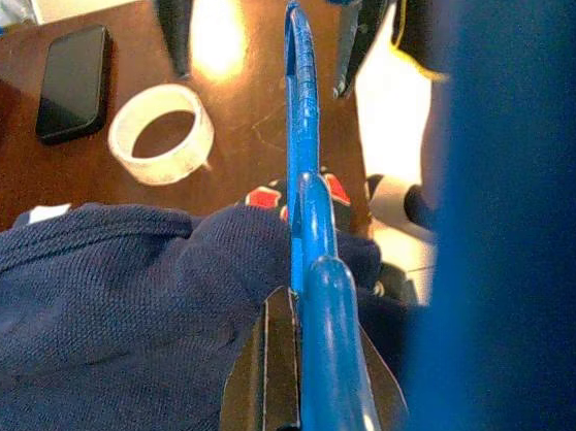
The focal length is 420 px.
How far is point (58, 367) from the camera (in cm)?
10.4
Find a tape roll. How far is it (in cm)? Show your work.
Pixel: (167, 167)
Edges: (121, 162), (203, 107)
Apparent size = √((203 - 121)² + (162 - 107)²) = 99 px
Actual size ≈ 8.1 cm
Depth = focal length × actual size / apparent size = 420 × 8.1 / 99 = 34.4 cm
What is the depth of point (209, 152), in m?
0.36
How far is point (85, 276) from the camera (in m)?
0.11
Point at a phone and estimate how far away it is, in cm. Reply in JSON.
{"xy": [75, 79], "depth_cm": 44.1}
